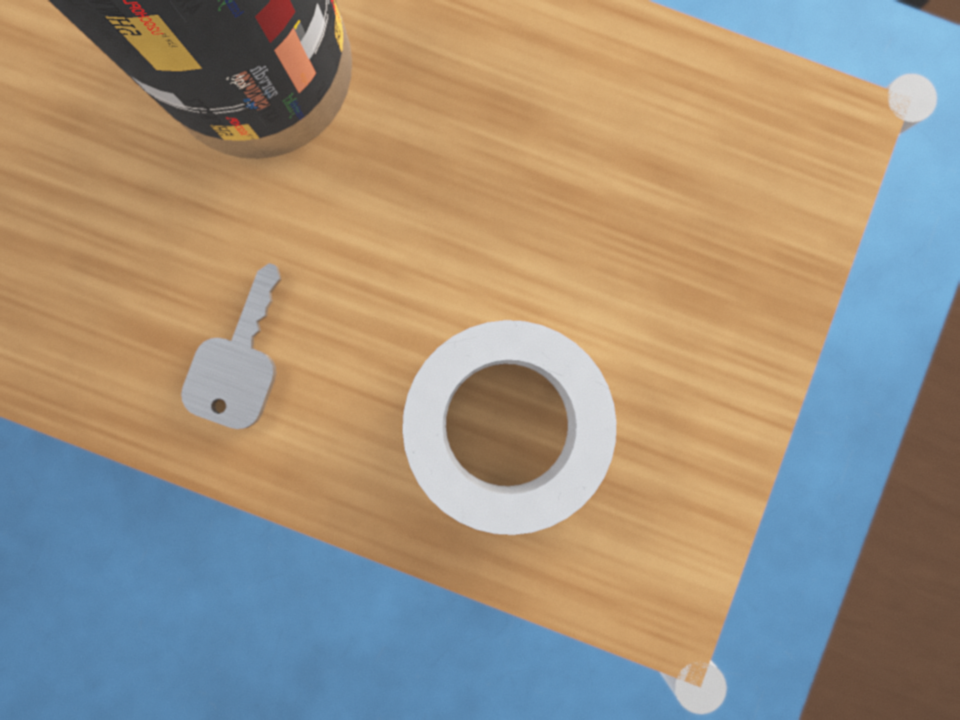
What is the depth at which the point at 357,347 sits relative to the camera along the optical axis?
211mm

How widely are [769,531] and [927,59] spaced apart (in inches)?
13.39

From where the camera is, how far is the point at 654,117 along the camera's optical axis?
8.45 inches

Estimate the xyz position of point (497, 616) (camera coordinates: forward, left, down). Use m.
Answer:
(0.530, -0.012, 0.169)

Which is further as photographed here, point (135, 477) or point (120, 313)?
point (135, 477)

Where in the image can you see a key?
[235,365]

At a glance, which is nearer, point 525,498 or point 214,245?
point 525,498

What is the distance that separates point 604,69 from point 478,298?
0.070m

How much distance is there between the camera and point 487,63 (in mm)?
215

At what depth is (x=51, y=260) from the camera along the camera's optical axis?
0.212 meters

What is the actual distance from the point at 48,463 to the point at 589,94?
18.57 inches

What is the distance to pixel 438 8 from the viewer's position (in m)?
0.216

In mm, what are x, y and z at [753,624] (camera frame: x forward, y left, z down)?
(530, -180, 174)

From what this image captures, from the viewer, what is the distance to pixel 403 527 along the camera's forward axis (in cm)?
20.8

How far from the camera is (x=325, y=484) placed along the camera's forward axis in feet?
0.686

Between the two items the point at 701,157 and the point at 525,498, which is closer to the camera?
the point at 525,498

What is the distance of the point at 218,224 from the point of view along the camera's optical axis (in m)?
0.213

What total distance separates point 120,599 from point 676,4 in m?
0.549
